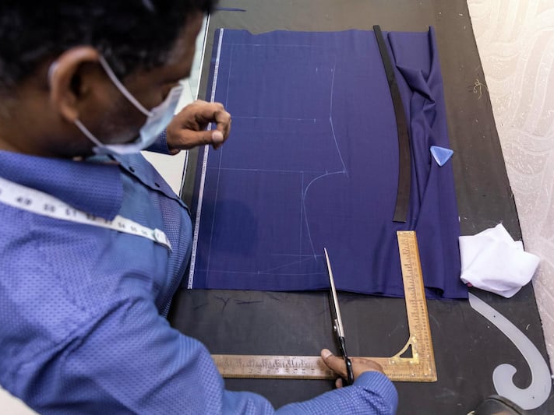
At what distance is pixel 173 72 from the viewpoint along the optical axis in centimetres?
44

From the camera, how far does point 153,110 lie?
49 cm

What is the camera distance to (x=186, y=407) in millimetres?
515

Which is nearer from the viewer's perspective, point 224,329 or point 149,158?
point 224,329

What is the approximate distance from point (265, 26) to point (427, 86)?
723 mm

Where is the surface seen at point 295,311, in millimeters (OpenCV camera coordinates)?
(51, 285, 974)

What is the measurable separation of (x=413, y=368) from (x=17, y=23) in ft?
3.29

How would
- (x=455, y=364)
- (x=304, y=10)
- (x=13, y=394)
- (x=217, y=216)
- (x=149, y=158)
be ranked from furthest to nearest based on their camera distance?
(x=304, y=10) → (x=149, y=158) → (x=217, y=216) → (x=455, y=364) → (x=13, y=394)

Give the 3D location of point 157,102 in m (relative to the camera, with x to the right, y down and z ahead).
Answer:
(-0.16, -0.14, 0.48)

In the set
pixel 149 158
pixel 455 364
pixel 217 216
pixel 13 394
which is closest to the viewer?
pixel 13 394

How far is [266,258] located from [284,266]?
59 mm

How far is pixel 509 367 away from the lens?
91 centimetres

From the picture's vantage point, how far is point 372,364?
2.73 feet

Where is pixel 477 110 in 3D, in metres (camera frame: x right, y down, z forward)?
(0.73, -0.35, 1.33)

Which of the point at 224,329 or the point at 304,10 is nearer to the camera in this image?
the point at 224,329

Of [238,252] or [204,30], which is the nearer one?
[238,252]

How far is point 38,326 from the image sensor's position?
427 mm

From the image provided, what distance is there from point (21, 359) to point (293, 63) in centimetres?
130

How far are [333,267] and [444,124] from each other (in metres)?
0.68

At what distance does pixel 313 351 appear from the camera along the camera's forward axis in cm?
92

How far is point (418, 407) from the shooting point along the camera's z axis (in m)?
0.87

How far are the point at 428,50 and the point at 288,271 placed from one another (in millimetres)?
1092

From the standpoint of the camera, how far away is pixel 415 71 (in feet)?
4.41
